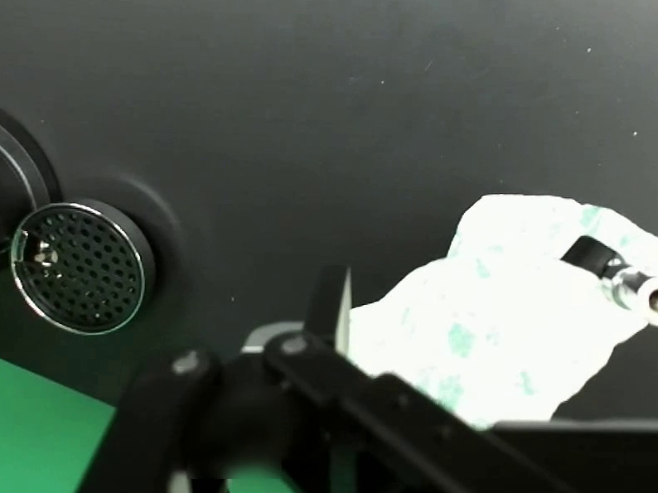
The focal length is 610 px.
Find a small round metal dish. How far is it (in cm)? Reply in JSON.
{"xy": [83, 267], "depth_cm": 39.4}
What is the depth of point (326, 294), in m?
0.139
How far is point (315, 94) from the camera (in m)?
0.372
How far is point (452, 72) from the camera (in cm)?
36.0
